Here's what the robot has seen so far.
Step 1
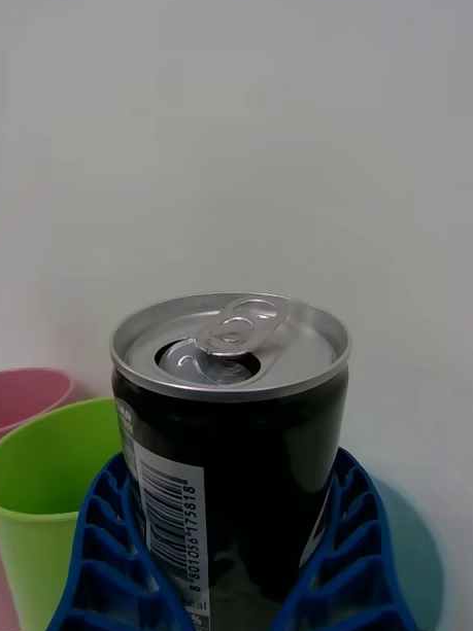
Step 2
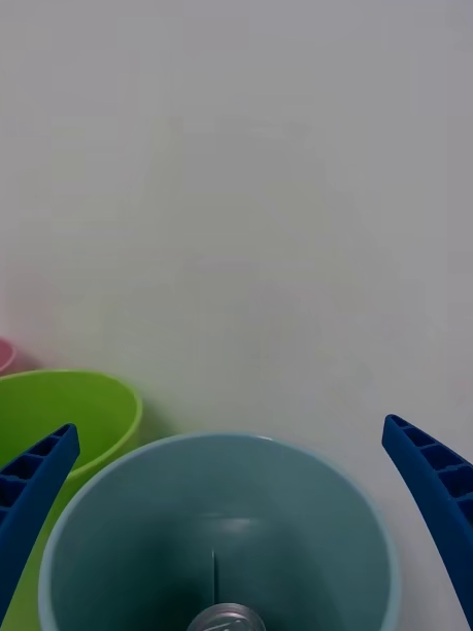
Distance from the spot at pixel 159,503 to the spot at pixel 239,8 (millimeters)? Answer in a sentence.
That's roughly 315 millimeters.
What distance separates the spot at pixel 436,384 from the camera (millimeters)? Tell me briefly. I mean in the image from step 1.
Depth: 267 millimeters.
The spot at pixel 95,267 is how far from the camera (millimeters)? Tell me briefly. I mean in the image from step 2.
Close to 354 millimeters.
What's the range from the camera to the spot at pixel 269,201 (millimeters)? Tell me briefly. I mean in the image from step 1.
Somewhere near 296 millimeters.
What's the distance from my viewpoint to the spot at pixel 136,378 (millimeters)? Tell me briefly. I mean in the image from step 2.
367 millimeters.
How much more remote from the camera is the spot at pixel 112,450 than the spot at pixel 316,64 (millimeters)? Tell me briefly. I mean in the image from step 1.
By about 145 millimeters.
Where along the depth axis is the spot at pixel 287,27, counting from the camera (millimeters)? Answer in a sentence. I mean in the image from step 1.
The camera is 262 millimeters from the spot at pixel 287,27.
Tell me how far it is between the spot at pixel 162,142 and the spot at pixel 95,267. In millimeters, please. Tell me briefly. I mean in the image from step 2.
Around 126 millimeters, point to point.
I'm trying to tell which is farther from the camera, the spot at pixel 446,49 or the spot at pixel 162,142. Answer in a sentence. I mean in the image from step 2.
It's the spot at pixel 162,142.
